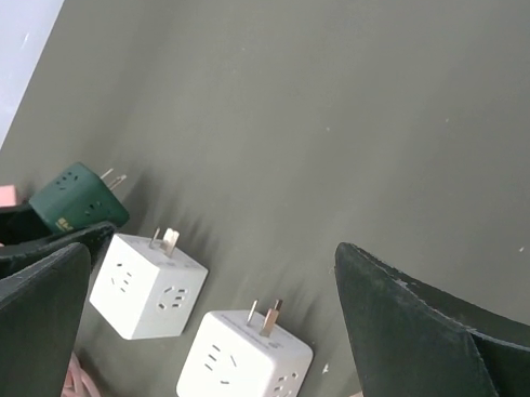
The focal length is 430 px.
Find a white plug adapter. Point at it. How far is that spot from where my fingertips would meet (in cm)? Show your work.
Where the fingertips would meet: pixel (212, 252), depth ≈ 14.9 cm
White plug adapter: pixel (246, 365), depth ≈ 23.5 cm
Forward = object depth − fingertip depth = 23.5 − 14.9 = 8.6 cm
Right of the fingertips ≈ 1.7 cm
Down from the fingertips ≈ 7.5 cm
Straight-line distance = √(forward² + right² + down²) = √(8.6² + 1.7² + 7.5²) = 11.5 cm
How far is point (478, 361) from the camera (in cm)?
6.9
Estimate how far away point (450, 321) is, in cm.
8.2
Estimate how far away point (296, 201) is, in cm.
29.7
